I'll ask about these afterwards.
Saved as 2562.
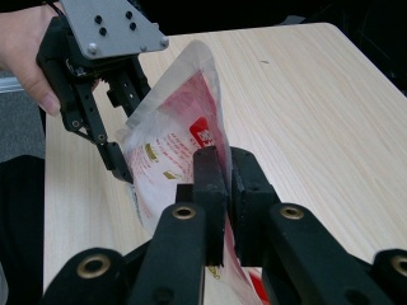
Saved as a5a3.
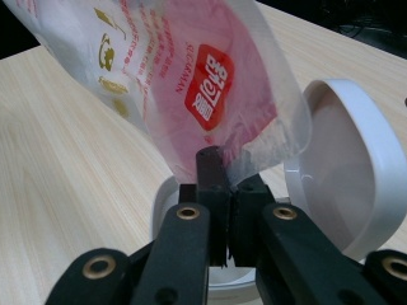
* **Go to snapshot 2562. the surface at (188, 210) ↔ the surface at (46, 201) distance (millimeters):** 314
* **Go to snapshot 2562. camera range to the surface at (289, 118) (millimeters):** 439
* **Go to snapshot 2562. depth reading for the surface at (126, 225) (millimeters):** 317
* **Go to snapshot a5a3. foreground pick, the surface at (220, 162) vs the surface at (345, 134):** surface at (220, 162)
